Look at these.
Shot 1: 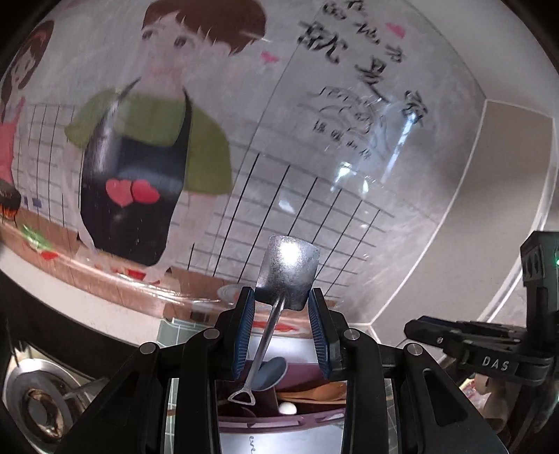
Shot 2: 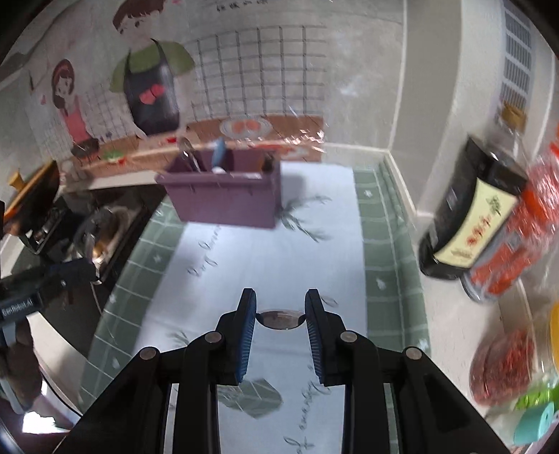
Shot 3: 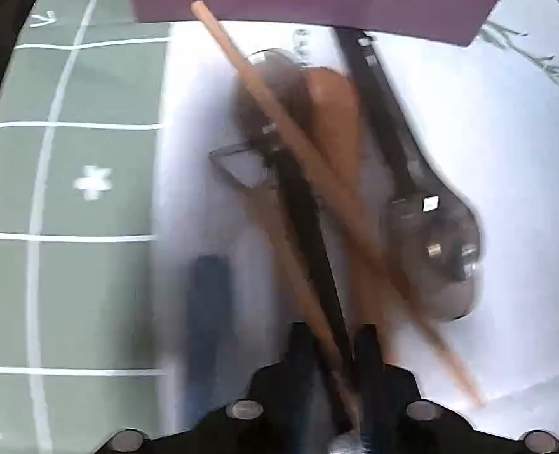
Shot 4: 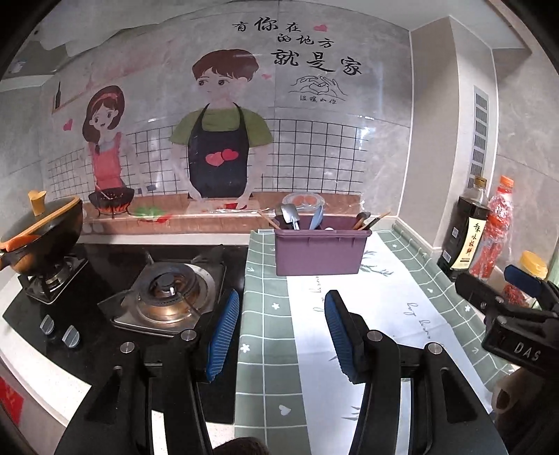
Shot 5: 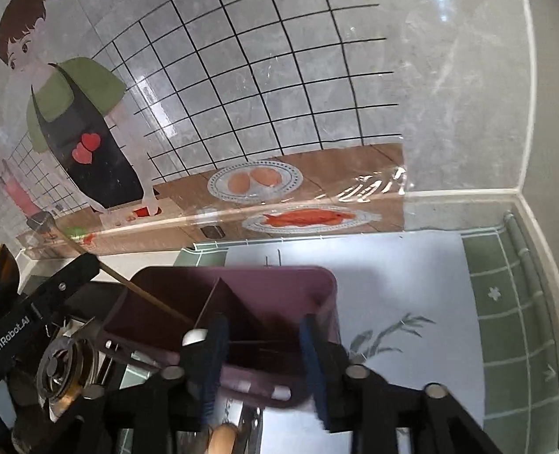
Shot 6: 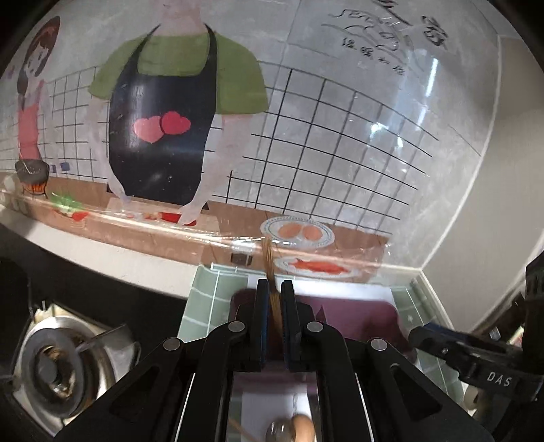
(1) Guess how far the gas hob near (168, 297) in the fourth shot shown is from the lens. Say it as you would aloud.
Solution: Thirty-one centimetres
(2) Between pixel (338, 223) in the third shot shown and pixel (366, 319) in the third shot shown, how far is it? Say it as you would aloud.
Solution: Four centimetres
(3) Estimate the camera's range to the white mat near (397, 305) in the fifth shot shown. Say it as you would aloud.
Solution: Twenty-four centimetres
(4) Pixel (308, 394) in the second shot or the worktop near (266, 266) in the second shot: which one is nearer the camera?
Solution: Pixel (308, 394) in the second shot
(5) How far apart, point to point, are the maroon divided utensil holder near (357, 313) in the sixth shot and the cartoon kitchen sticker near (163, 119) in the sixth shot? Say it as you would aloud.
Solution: Thirty-three centimetres
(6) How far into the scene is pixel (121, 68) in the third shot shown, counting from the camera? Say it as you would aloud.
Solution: Sixteen centimetres
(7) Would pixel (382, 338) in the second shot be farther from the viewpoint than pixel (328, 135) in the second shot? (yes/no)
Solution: No
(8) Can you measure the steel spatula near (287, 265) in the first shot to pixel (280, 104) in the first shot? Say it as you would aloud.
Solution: Nineteen centimetres
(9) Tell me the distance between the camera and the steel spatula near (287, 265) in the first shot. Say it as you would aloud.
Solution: Fourteen centimetres
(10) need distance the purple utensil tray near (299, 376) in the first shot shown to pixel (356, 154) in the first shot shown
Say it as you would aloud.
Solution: Thirty-one centimetres
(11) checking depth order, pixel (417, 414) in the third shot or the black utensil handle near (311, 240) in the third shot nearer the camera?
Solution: Pixel (417, 414) in the third shot
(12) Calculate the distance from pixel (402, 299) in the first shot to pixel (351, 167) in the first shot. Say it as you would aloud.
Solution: Thirty-two centimetres
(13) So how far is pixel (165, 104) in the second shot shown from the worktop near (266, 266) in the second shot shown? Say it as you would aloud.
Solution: Forty-four centimetres
